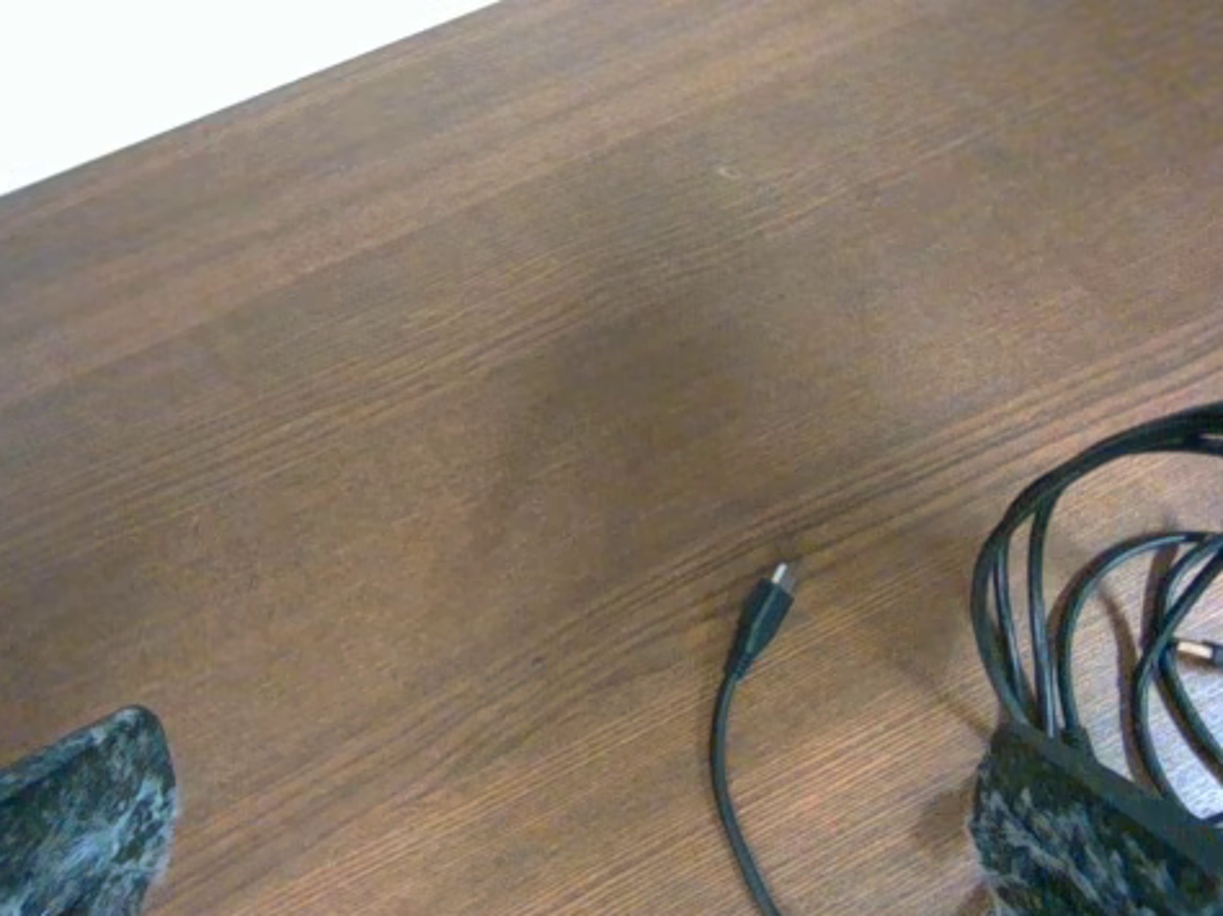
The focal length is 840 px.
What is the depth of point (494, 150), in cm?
48.9
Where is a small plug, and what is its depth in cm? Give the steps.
Position in the image: (770, 602)
Opposite edges: (733, 673), (788, 563)
Span in pixels = √((788 − 733)² + (673 − 563)²) = 123 px
True span ≈ 5.5 cm
Distance from the camera = focal length × true span / span in pixels = 840 × 5.5 / 123 = 37.6 cm
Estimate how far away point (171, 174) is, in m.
0.497
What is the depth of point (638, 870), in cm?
33.1
